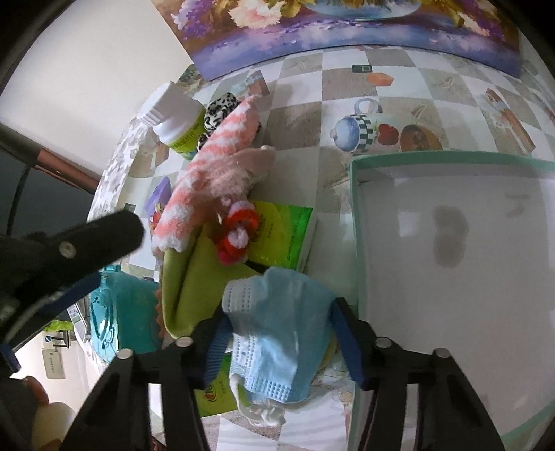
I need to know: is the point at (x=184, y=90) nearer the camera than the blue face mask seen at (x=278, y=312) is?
no
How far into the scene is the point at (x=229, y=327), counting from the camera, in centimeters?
9.8 cm
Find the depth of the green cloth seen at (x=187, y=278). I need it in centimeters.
11.5 cm
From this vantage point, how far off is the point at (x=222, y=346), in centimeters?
8.9 cm
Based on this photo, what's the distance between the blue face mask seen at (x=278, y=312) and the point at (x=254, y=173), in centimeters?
8.7 cm
